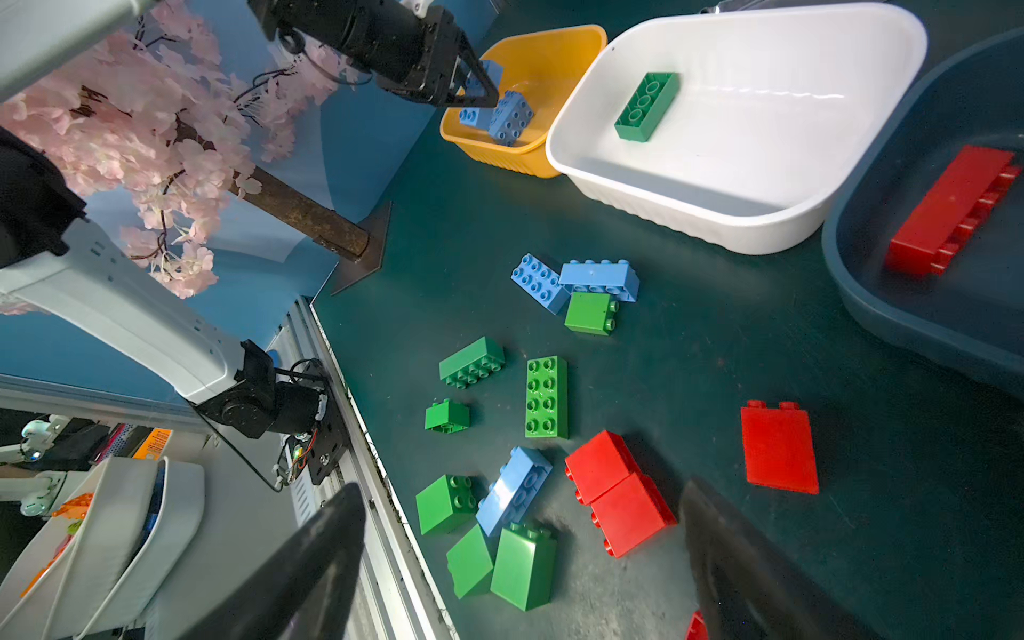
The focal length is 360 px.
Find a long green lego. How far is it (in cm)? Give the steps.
Pixel: (478, 361)
Edges: (443, 381), (501, 347)
Apparent size = √((501 − 443)² + (381 − 347)²) = 67 px
Real size ≈ 7.0 cm
Distance = focal length × real size / apparent size = 360 × 7.0 / 67 = 37.6 cm
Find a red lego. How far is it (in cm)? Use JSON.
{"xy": [776, 430], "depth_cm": 20.1}
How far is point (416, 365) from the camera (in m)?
0.451
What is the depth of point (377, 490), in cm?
40.9
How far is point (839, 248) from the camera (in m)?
0.192
